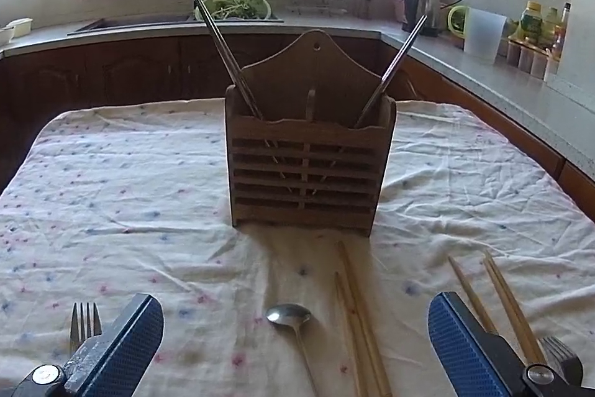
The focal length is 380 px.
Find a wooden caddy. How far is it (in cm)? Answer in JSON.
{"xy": [311, 164], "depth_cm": 34.6}
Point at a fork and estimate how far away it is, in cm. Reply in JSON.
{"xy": [86, 324], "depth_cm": 25.4}
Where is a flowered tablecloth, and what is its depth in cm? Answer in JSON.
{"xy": [125, 208], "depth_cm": 39.4}
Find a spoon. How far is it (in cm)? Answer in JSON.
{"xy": [311, 382], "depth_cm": 24.1}
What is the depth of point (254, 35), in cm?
124.4
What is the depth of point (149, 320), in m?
0.102
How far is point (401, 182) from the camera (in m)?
0.473
